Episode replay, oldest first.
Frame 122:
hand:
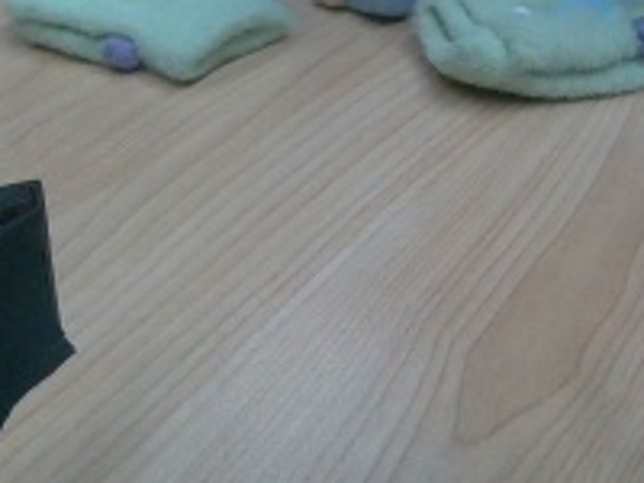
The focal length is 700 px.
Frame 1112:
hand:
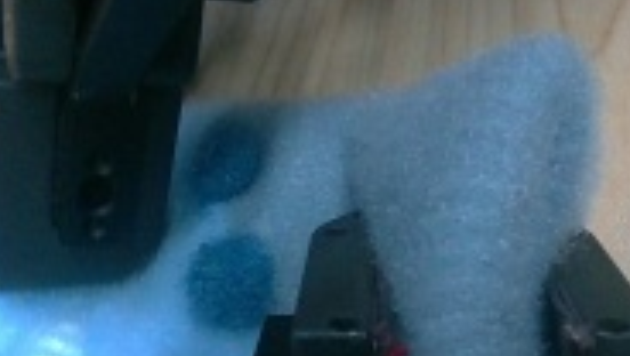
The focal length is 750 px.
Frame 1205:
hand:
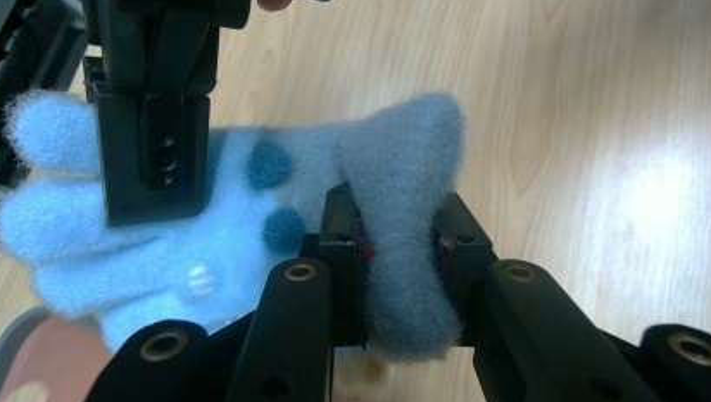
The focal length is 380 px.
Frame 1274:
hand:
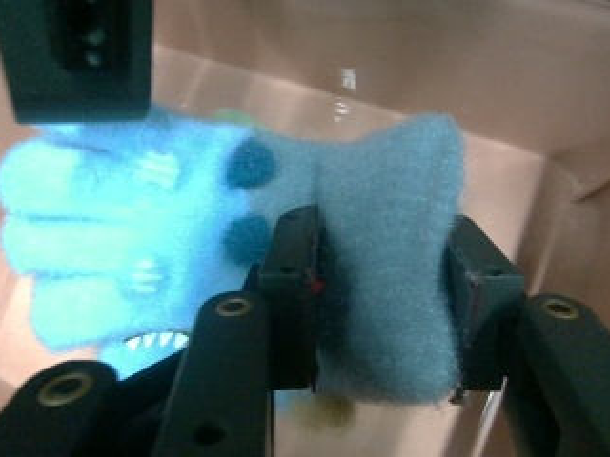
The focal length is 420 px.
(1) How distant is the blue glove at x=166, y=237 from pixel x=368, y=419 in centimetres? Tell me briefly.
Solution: Straight line: 10.4 centimetres.
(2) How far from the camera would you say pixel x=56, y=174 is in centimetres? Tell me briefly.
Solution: Around 9.8 centimetres.
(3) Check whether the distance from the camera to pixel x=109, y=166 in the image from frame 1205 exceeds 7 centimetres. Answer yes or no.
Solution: yes
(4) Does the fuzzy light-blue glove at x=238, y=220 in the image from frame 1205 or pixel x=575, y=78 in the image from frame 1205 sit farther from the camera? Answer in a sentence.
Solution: Pixel x=575, y=78 in the image from frame 1205 sits farther back.
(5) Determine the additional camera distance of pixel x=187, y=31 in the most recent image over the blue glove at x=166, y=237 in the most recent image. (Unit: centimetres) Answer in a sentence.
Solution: It's 8.3 centimetres deeper.
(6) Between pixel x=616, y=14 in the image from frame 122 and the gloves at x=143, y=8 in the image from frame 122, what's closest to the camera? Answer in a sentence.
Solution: It looks like pixel x=616, y=14 in the image from frame 122 is nearer.
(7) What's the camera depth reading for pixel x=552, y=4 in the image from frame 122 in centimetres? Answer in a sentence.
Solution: That's 24.6 centimetres.
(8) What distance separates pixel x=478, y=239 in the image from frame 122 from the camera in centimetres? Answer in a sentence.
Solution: The depth is 19.3 centimetres.
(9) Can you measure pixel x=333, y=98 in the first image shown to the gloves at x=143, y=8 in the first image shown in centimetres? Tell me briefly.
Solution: Around 9.0 centimetres.
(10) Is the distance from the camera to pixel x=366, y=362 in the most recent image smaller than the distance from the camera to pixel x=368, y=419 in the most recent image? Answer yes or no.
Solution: yes
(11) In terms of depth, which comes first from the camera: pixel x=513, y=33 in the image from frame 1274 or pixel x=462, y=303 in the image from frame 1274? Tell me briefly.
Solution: pixel x=462, y=303 in the image from frame 1274
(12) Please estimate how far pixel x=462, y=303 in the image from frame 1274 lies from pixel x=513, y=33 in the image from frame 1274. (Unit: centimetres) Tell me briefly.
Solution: Somewhere around 7.1 centimetres.
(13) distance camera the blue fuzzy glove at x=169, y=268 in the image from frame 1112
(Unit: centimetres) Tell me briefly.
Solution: 10.3 centimetres from the camera.
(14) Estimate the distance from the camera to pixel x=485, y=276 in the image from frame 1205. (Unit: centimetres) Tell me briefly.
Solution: Approximately 7.4 centimetres.
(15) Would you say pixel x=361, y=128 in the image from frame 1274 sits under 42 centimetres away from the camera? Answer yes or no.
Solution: yes
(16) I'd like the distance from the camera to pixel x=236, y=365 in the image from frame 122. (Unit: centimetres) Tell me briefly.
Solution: Somewhere near 16.4 centimetres.
